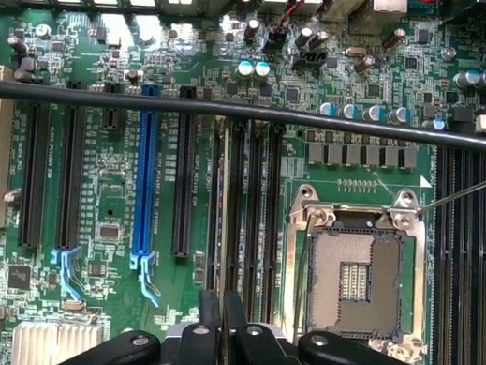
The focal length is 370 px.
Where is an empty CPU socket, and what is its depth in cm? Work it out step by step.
Pixel: (357, 277)
Edge pixels: (308, 282), (394, 285)
Size in pixels = sqrt((394 - 308)**2 + (285 - 282)**2) = 86 px
Actual size ~ 4.7 cm
Depth = focal length * actual size / size in pixels = 370 * 4.7 / 86 = 20.2 cm
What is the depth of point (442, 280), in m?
0.20
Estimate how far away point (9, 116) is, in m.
0.20
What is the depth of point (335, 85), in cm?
20.5
